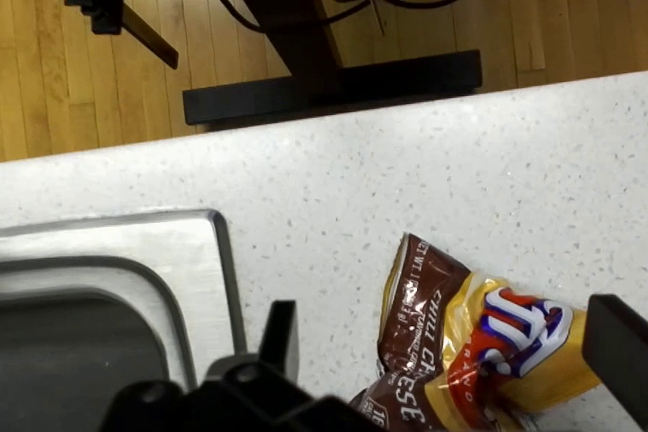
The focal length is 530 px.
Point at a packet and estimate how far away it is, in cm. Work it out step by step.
Pixel: (480, 342)
Endpoints: (380, 324), (558, 403)
Span in pixels = sqrt((558 - 380)^2 + (403 - 324)^2) = 195 px
Real span ≈ 8.9 cm
Distance = focal length * real span / span in pixels = 530 * 8.9 / 195 = 24.2 cm
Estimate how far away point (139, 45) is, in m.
1.199
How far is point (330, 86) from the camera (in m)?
1.021
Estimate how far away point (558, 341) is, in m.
0.229
